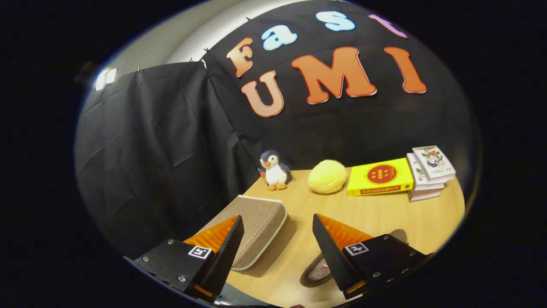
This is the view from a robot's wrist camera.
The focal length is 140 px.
(1) Because of the yellow book, which side of the frame is the safe lane, right or left?
Solution: Left
(2) If the yellow book were put where the toy penguin is and the toy penguin where the yellow book is, would the toy penguin be moving toward the camera?
Solution: Yes
(3) After rotating the image a quarter turn to the left, would the yellow book sit above or below the toy penguin?
Solution: Above
